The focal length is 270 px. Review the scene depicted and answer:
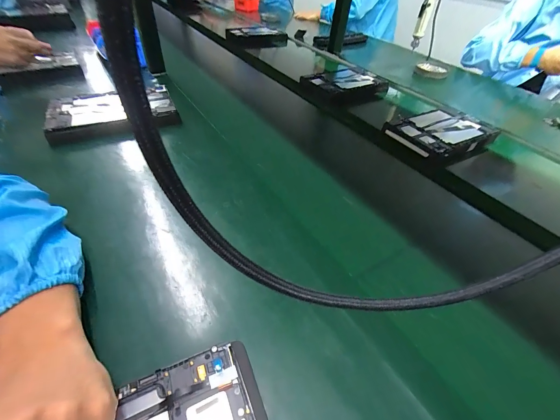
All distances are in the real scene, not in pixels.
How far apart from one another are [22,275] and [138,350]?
0.121 meters

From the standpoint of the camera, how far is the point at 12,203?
278 millimetres

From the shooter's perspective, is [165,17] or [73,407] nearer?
[73,407]

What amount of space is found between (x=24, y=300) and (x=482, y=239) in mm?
600

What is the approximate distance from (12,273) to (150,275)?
0.402 feet

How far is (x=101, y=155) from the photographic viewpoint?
1.639 ft

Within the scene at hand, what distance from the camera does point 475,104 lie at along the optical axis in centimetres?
103.0

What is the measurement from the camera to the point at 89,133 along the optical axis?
509 mm

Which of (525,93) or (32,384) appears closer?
(32,384)

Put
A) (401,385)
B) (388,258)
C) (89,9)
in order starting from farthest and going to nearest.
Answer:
(89,9), (388,258), (401,385)

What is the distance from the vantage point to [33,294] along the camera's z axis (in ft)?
0.766

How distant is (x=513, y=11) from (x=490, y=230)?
37.36 inches

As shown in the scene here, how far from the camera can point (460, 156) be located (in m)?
0.603

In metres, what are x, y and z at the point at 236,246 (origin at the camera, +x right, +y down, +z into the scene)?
(-0.062, 0.051, 0.376)

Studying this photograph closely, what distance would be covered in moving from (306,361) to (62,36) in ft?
4.427

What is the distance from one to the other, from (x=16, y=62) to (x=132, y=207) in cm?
52.6

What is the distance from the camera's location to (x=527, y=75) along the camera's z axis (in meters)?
0.969

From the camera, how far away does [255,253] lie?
1.195 feet

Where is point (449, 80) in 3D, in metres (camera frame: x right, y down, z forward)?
(0.665, -0.505, 1.047)

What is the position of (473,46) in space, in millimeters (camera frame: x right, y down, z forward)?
(697, -589, 966)

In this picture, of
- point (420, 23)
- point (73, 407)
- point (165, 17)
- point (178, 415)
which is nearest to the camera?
point (73, 407)

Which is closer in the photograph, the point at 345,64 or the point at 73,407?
the point at 73,407

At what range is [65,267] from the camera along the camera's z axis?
0.265 metres
